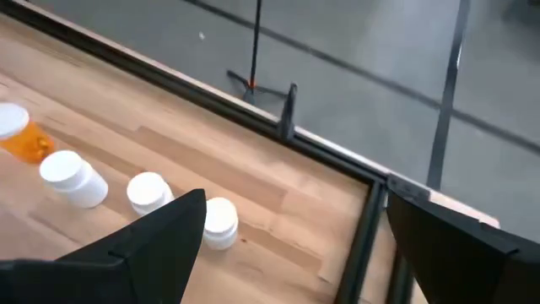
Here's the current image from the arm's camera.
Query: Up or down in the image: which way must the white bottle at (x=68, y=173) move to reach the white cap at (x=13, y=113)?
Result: up
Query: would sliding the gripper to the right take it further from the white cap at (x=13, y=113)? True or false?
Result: true
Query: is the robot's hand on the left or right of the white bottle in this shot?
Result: right
